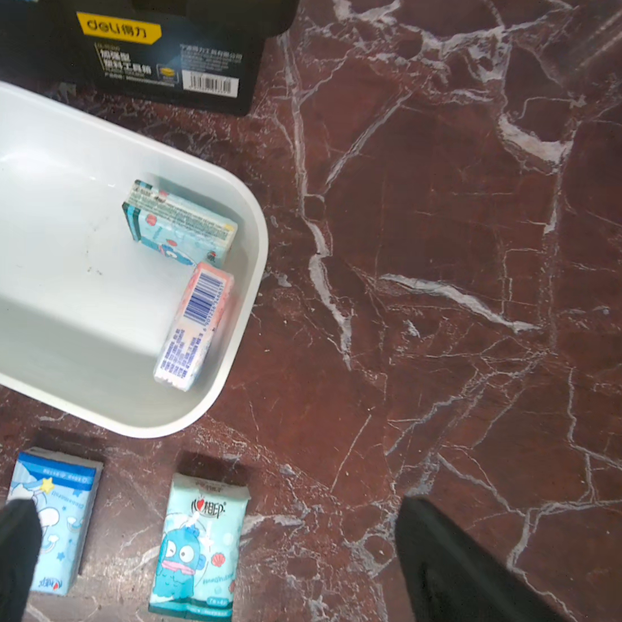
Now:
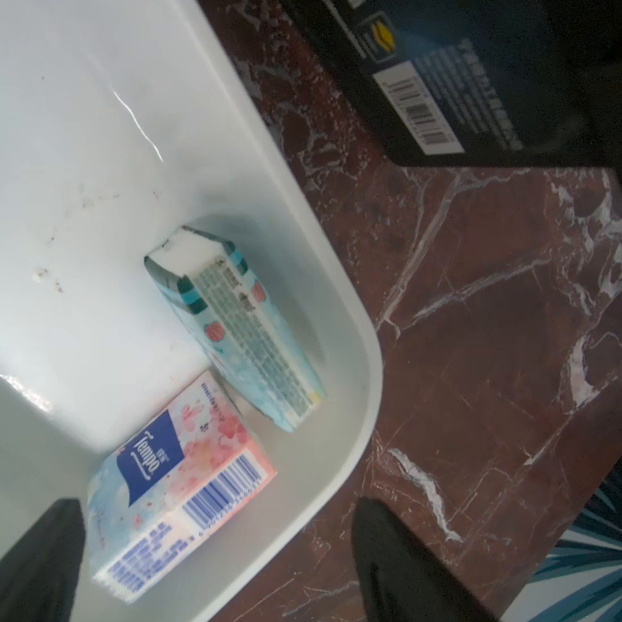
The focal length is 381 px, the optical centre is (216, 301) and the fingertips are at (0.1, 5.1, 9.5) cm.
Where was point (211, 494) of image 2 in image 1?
[197, 303]
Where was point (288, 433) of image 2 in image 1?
[224, 251]
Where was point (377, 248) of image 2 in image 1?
[267, 161]
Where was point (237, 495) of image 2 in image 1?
[214, 298]
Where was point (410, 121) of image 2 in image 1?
[213, 90]
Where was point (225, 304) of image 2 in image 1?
[149, 205]
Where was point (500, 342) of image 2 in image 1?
[417, 160]
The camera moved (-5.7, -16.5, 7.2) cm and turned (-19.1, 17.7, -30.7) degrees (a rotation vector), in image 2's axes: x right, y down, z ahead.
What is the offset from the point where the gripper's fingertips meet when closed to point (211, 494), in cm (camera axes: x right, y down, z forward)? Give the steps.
In image 1: (197, 303)
Lens distortion: small
With the camera's turn undone = (197, 303) rotated by (19.1, -17.7, 30.7) degrees = (112, 127)
Parallax in y = 127 - 494 = -367 px
Pixels from centre = 127 - 301 = -174 px
Depth = (focal length × move down - pixels from centre × move ahead) / parallax = (381 × (-16.5) - (-174) × 7.2) / (-367) = (-6286.5 - (-1252.8)) / (-367) = -5033.7 / (-367) = 13.7 cm
Right of the camera ≈ -0.2 cm
Down from the camera ≈ 6.5 cm
Offset = (right, down, depth) - fingertips = (-0.2, 6.5, 13.7) - (0.1, 5.1, 9.5) = (-0.3, 1.4, 4.2) cm
Between the fingers? no
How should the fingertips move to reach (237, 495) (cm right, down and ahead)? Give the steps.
In image 1: (214, 298)
Lens distortion: small
With the camera's turn undone = (214, 298) rotated by (19.1, -17.7, 30.7) degrees = (132, 133)
Parallax in y = 133 - 495 = -362 px
Pixels from centre = 133 - 301 = -168 px
Depth = (focal length × move down - pixels from centre × move ahead) / parallax = (381 × (-16.5) - (-168) × 7.2) / (-362) = (-6286.5 - (-1209.6)) / (-362) = -5076.9 / (-362) = 14.0 cm
Right of the camera ≈ 0.8 cm
Down from the camera ≈ 6.7 cm
Offset = (right, down, depth) - fingertips = (0.8, 6.7, 14.0) - (0.1, 5.1, 9.5) = (0.7, 1.6, 4.5) cm
Between the fingers? no
